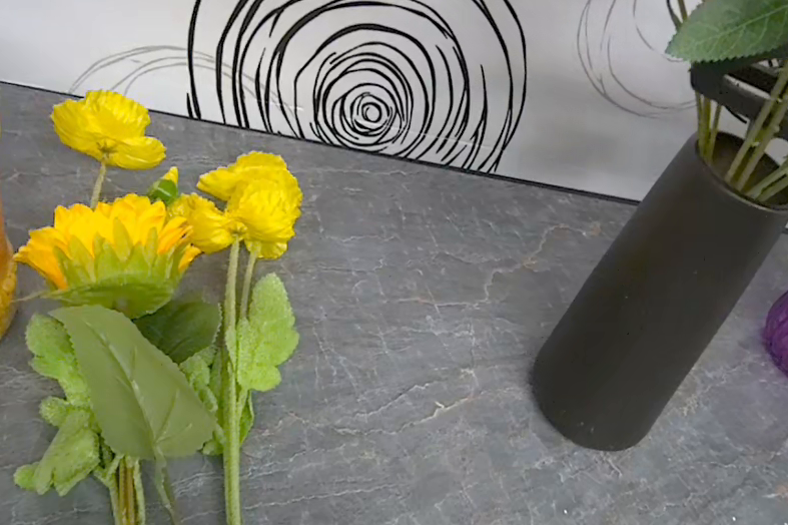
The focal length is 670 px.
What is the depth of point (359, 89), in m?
0.640
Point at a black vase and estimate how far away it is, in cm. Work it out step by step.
Location: (674, 273)
Endpoints: (604, 255), (716, 333)
Size in pixels = √((716 - 604)² + (333 - 255)²) = 136 px
Physical size ≈ 7.9 cm
Distance = focal length × physical size / size in pixels = 670 × 7.9 / 136 = 38.9 cm
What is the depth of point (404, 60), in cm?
63.3
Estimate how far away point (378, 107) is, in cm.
65.6
